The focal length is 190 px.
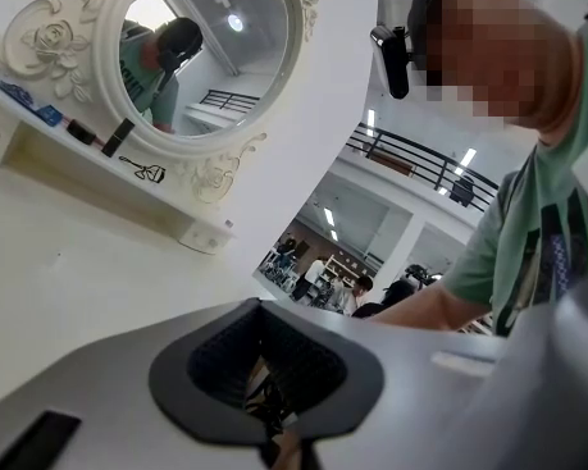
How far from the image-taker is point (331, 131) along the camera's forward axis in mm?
1033

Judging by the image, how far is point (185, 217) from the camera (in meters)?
0.431

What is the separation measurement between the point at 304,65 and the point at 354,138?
11.485 ft

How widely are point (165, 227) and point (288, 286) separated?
4.310 meters

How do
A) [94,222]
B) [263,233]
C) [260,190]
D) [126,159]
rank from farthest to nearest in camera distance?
[263,233], [260,190], [126,159], [94,222]

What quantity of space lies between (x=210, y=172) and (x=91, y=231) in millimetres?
369

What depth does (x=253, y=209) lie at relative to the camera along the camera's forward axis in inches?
31.67

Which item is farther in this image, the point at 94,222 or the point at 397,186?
the point at 397,186

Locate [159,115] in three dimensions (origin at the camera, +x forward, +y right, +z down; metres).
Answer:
(0.329, -0.310, -0.278)

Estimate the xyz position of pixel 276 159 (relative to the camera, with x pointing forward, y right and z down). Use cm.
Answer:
(73.5, -6.6, -30.3)

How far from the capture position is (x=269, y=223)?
1026mm

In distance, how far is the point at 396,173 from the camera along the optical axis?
3.022 meters

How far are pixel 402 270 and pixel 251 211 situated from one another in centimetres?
290.9

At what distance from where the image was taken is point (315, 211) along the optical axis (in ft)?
18.407

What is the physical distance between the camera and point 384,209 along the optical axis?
387.6 cm

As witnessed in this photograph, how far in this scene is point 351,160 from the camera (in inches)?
127.58

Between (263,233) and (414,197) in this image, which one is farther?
(414,197)

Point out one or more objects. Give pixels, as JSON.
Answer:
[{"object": "ornate oval mirror", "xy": [206, 40]}]
